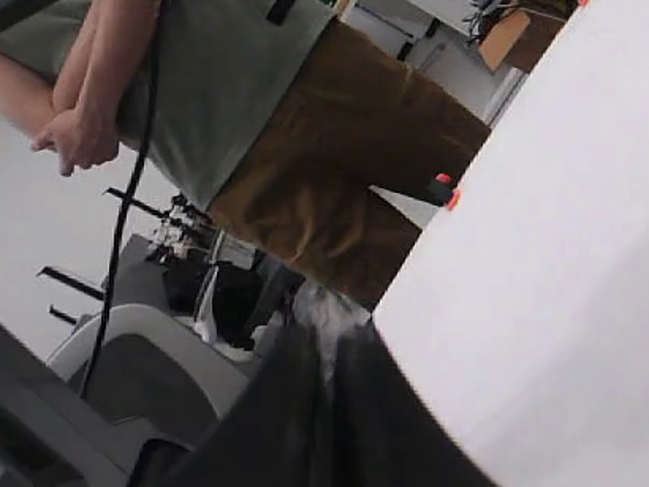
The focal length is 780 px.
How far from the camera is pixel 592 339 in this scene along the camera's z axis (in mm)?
363

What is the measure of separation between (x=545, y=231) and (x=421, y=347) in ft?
0.427

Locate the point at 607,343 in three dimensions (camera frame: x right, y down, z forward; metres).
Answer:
(0.125, 0.044, 0.352)

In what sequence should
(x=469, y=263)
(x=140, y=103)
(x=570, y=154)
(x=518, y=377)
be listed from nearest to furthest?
(x=518, y=377)
(x=570, y=154)
(x=469, y=263)
(x=140, y=103)

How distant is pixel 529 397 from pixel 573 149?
0.156 m

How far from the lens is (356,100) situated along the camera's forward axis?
0.907 metres

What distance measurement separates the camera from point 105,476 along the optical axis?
1.433 feet

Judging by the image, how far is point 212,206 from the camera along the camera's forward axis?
0.948m

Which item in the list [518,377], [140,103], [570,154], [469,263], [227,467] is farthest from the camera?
[140,103]

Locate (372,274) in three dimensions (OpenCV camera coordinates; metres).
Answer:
(0.059, 0.038, 0.961)

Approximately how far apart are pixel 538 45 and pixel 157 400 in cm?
120.9

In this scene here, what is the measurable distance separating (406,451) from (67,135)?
86.5 centimetres

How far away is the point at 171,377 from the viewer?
92.6 centimetres

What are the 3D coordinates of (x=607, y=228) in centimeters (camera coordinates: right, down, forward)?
(14.1, -0.8, 39.1)

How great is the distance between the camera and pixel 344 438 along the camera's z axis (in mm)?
102

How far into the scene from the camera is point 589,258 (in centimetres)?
39.4

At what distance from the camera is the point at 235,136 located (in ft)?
2.962

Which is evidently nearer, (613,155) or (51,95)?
(613,155)

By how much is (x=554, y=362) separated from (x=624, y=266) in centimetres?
5.7

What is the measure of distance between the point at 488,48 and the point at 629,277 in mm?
1570

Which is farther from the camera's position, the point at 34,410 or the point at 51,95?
the point at 51,95

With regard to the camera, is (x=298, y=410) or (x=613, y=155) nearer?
(x=298, y=410)

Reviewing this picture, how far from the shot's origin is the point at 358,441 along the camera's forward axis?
9.4cm
